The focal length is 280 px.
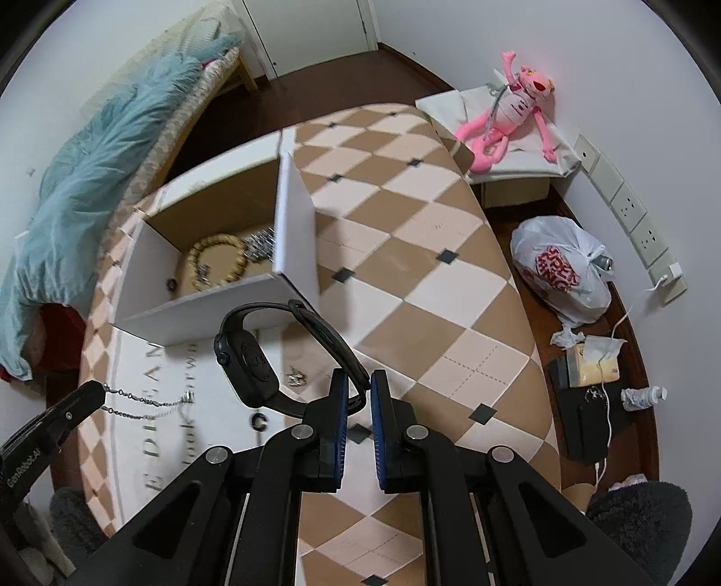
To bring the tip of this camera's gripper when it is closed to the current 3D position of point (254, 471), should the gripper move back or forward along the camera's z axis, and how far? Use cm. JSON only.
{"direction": "back", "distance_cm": 6.8}

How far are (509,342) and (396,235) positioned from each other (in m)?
0.124

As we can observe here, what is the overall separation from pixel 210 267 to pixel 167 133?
746mm

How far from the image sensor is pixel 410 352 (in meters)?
0.187

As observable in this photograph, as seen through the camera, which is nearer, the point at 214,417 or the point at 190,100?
the point at 214,417

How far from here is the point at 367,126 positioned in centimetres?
30.3

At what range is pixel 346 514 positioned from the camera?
0.150m

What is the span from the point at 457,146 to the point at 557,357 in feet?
1.713

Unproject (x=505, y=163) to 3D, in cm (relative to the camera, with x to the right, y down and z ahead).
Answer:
(36.2, -35.0, 54.7)

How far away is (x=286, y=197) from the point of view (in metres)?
0.171

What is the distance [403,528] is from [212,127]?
7.148ft

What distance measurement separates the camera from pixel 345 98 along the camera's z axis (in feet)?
3.934

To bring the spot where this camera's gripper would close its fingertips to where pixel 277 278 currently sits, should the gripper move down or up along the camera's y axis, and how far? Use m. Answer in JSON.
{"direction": "up", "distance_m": 0.052}

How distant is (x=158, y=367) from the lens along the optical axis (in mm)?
227

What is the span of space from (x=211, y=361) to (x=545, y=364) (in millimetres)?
664

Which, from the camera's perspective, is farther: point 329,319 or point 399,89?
point 399,89

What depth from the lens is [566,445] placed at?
45.1 centimetres

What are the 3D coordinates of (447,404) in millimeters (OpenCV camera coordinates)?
(59, 64, 168)

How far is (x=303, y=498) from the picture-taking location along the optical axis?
15.9 centimetres

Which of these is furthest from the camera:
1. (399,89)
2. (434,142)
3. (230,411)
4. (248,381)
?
(399,89)

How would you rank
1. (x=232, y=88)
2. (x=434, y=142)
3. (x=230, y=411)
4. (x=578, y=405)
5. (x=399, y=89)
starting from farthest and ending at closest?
(x=232, y=88)
(x=399, y=89)
(x=578, y=405)
(x=434, y=142)
(x=230, y=411)

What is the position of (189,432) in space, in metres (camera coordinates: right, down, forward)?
(-0.149, 0.112, 0.194)

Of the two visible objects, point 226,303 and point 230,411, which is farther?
point 230,411

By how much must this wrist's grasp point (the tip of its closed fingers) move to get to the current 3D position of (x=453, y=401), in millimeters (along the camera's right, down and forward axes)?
(61, 26, 38)

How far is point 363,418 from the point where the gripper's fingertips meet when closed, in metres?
0.061

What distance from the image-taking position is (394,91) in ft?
3.790

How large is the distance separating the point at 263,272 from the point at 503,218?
0.713 metres
